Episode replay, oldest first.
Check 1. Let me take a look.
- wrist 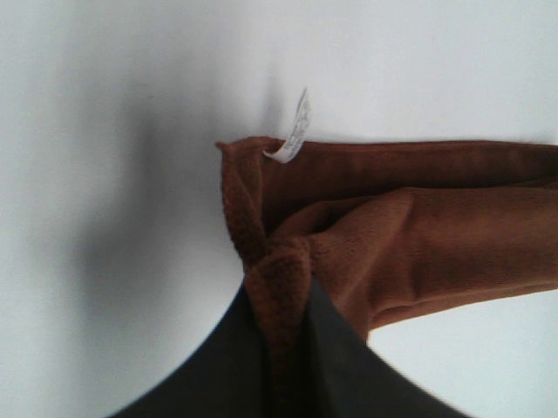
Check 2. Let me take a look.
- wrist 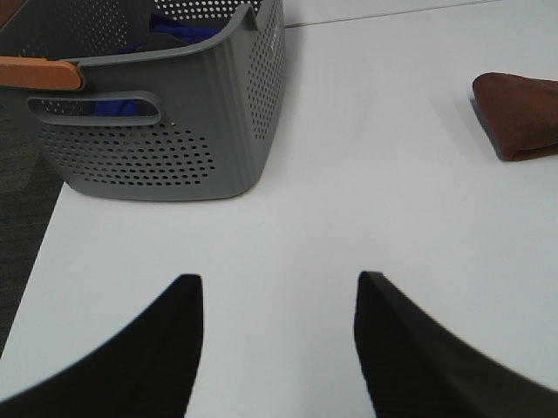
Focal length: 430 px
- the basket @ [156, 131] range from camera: 0.389 m
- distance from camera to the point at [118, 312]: 0.400 m
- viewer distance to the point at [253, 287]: 0.401 m
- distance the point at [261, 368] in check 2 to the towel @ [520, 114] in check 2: 0.360 m
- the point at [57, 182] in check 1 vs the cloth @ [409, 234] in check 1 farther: the cloth @ [409, 234] in check 1
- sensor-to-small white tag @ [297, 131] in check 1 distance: 0.241 m
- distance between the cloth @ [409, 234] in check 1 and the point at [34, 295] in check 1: 0.196 m
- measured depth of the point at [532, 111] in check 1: 0.308 m
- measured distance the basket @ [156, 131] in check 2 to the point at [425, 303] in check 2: 0.281 m
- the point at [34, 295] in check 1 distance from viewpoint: 0.206 m
